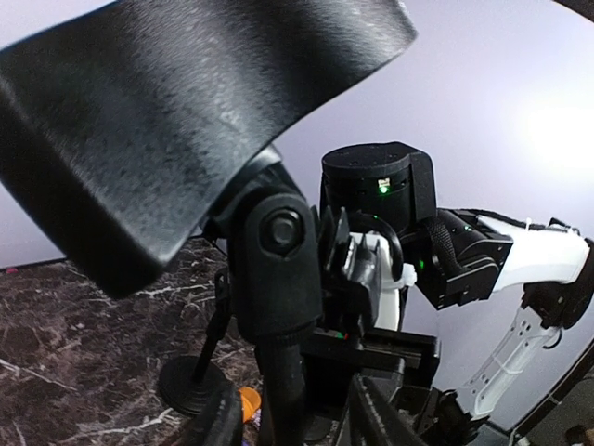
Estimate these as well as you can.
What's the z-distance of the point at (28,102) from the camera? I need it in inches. 1.6 in
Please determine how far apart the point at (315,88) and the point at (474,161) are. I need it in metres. 0.657 m
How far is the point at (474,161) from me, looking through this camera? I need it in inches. 23.0 in
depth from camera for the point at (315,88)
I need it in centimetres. 6.1 cm
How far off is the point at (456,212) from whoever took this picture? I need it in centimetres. 26.0 cm
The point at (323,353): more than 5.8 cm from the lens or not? yes
